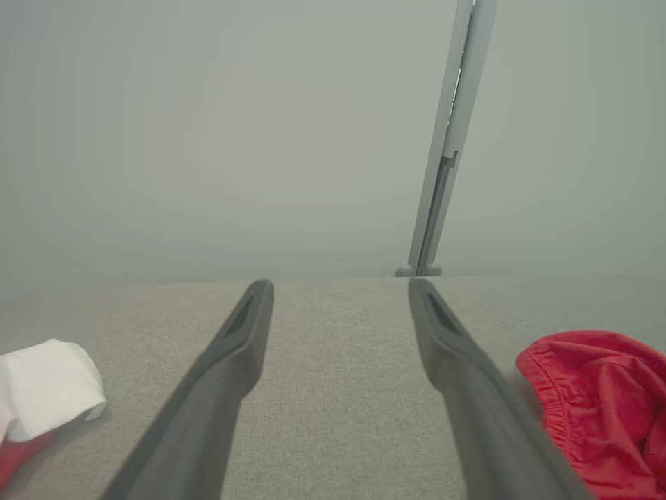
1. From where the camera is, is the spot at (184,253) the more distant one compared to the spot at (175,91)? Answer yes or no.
Yes
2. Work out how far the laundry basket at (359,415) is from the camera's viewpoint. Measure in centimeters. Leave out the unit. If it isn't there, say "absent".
absent
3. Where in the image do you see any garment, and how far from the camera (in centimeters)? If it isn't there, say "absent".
(631,410), 19.8 cm
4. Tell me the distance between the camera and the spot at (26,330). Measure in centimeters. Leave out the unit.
34.0
